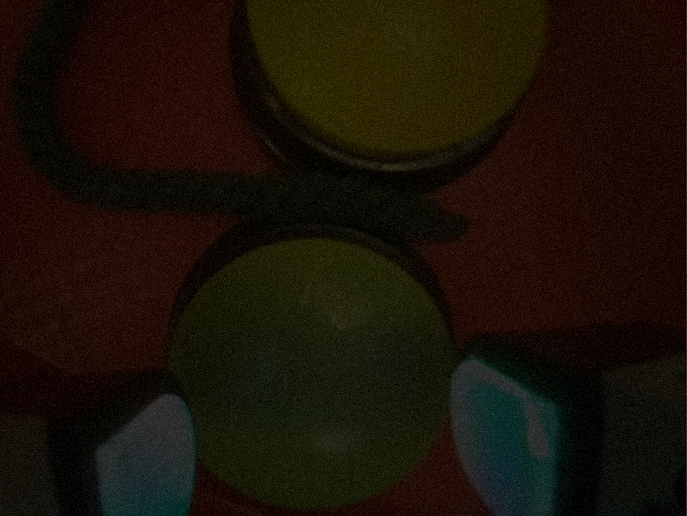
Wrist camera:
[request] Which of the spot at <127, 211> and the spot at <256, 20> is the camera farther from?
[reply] the spot at <127, 211>
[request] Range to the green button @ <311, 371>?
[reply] 0.082 metres
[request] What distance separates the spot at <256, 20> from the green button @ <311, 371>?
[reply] 0.080 metres
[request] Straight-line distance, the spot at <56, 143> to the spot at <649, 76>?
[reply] 0.201 metres
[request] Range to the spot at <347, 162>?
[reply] 0.089 metres
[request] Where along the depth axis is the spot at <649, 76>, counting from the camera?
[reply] 0.113 metres
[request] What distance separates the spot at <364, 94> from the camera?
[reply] 0.078 metres
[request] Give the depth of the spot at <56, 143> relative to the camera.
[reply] 0.098 metres
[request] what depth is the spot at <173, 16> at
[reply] 0.104 metres
